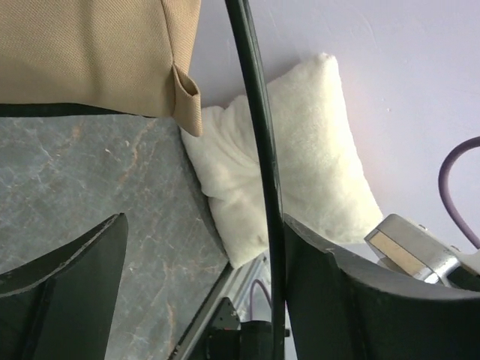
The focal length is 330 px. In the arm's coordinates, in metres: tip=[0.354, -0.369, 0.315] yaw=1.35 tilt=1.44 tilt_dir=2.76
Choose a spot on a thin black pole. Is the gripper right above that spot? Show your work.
Thin black pole: pixel (277, 249)
Going straight down, the gripper lands at: (200, 221)
Error right in the picture: about 0.011 m
Error up in the picture: about -0.017 m
Picture right, in the arm's axes = (cos(yaw), sin(yaw)) = (cos(1.35), sin(1.35)) = (0.219, 0.976)
Picture up, in the arm's axes = (-sin(yaw), cos(yaw)) = (-0.976, 0.219)
Move = error right * picture right + error up * picture up = 0.011 * (0.219, 0.976) + (-0.017) * (-0.976, 0.219) = (0.019, 0.007) m
New position = tip + move = (0.354, -0.369) + (0.019, 0.007) = (0.373, -0.362) m
Length of the move = sqrt(0.019^2 + 0.007^2) = 0.02025 m
Lined up (within 0.02 m)? 0.02025 >= 0.02, so no
